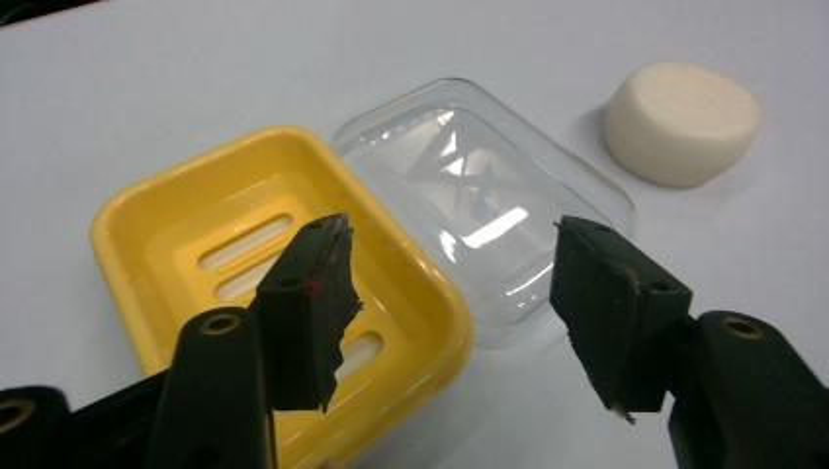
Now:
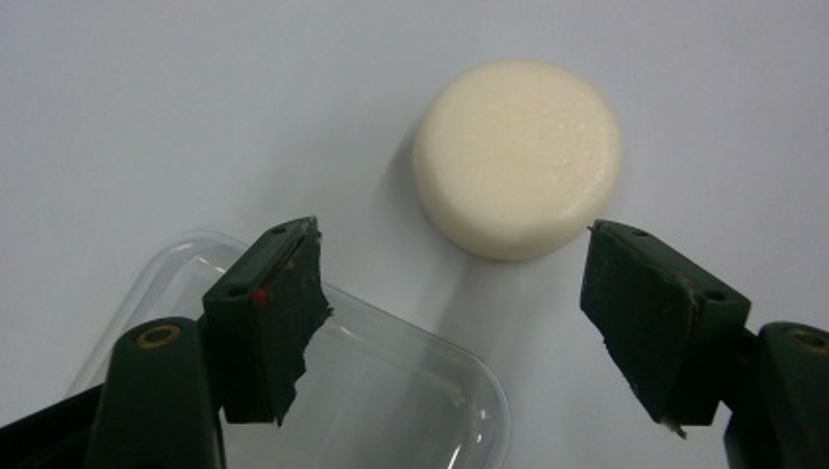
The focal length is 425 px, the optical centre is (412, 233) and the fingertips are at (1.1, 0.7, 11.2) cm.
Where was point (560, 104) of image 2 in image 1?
[723, 87]
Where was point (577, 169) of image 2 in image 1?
[730, 116]
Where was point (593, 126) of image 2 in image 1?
[742, 102]
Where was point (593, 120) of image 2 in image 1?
[743, 99]
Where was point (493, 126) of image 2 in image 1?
[675, 83]
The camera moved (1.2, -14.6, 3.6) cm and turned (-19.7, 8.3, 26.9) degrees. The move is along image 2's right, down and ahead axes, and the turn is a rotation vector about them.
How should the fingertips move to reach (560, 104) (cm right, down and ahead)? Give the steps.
Match in image 1: (723, 87)
Lens distortion: small
Corrected for the turn = (723, 87) rotated by (19.7, -8.3, -26.9) degrees = (556, -225)
Disparity in y = -225 - 104 = -329 px
Pixels from centre = -225 - 233 = -458 px
Depth = (focal length × move down - pixels from centre × move ahead) / disparity = (425 × (-14.6) - (-458) × 3.6) / (-329) = (-6205 - (-1648.8)) / (-329) = -4556.2 / (-329) = 13.8 cm
Right of the camera = (x - centre x) × depth / focal length = (560 - 412) × 13.8 / 425 = 4.8 cm
Down from the camera = (y - centre y) × depth / focal length = (104 - 233) × 13.8 / 425 = -4.2 cm
Offset = (right, down, depth) - fingertips = (4.8, -4.2, 13.8) - (1.1, 0.7, 11.2) = (3.7, -4.9, 2.6) cm
Between the fingers? no
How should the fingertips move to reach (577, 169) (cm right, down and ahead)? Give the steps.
Match in image 1: (730, 116)
Lens distortion: small
Corrected for the turn = (730, 116) rotated by (19.7, -8.3, -26.9) degrees = (572, -188)
Disparity in y = -188 - 169 = -357 px
Pixels from centre = -188 - 233 = -421 px
Depth = (focal length × move down - pixels from centre × move ahead) / disparity = (425 × (-14.6) - (-421) × 3.6) / (-357) = (-6205 - (-1515.6)) / (-357) = -4689.4 / (-357) = 13.1 cm
Right of the camera = (x - centre x) × depth / focal length = (577 - 412) × 13.1 / 425 = 5.1 cm
Down from the camera = (y - centre y) × depth / focal length = (169 - 233) × 13.1 / 425 = -2.0 cm
Offset = (right, down, depth) - fingertips = (5.1, -2.0, 13.1) - (1.1, 0.7, 11.2) = (4.0, -2.7, 1.9) cm
Between the fingers? no
